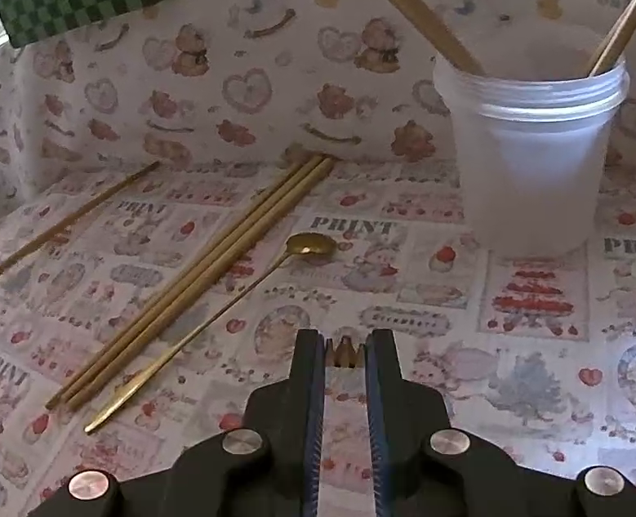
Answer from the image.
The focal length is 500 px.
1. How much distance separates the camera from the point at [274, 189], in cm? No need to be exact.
35 centimetres
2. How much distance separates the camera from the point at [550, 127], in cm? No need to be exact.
19 centimetres
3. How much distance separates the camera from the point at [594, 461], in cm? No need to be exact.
16 centimetres
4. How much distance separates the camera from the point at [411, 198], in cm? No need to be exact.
31 centimetres
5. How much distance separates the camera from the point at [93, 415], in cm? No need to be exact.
23 centimetres
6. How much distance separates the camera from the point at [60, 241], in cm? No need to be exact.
36 centimetres
